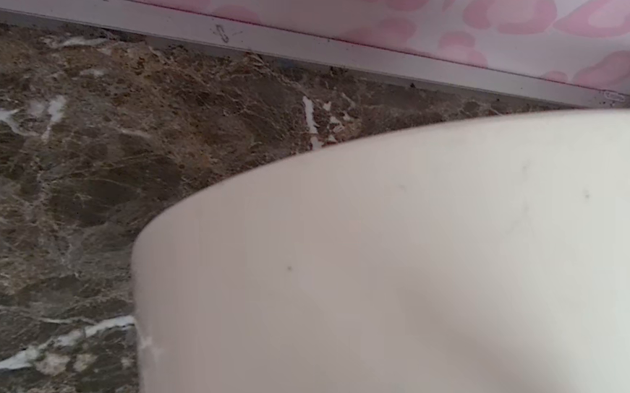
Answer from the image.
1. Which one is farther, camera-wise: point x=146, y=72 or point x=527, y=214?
My answer is point x=146, y=72.
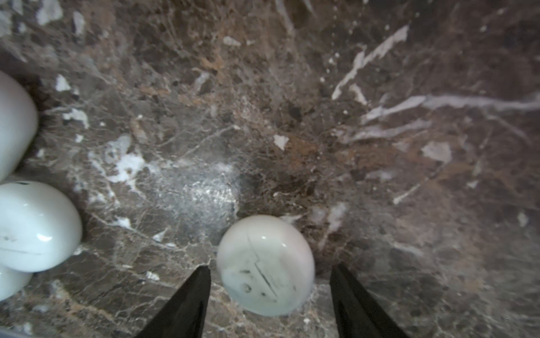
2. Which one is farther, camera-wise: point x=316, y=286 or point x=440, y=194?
My answer is point x=316, y=286.
